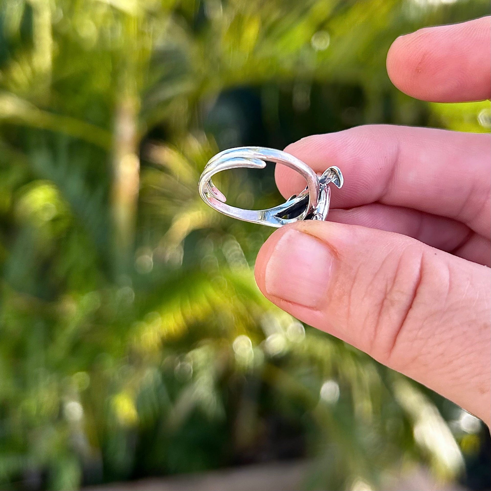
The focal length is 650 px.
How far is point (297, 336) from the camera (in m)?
0.192
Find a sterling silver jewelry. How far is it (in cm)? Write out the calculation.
Pixel: (281, 212)
Edges: (201, 175), (330, 197)
Span in the image = √((330 - 201)² + (197 - 175)²) = 131 px
True span ≈ 2.5 cm
Distance = focal length · true span / span in the image = 650 · 2.5 / 131 = 12.4 cm
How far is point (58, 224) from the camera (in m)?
0.193
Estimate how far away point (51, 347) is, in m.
0.190
